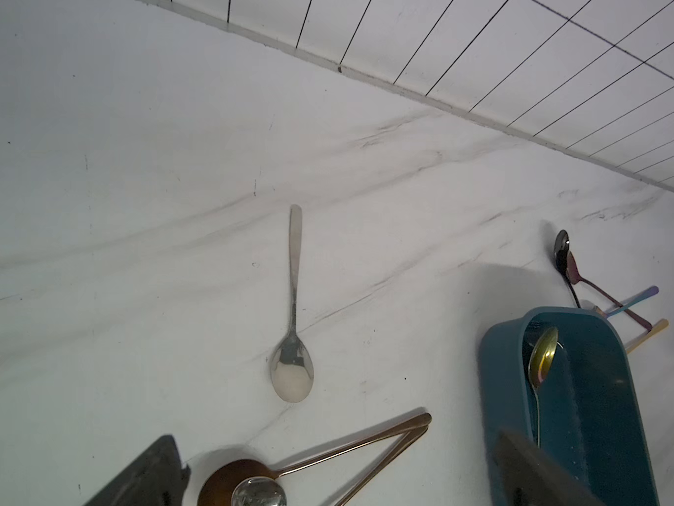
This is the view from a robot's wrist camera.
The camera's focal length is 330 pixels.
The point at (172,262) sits 273 millimeters from the camera.
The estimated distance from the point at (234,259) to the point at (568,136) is 529 millimeters.
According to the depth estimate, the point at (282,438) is 274 millimeters from the camera.
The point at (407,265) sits 365 millimeters from the camera.
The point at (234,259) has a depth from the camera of 293 millimeters.
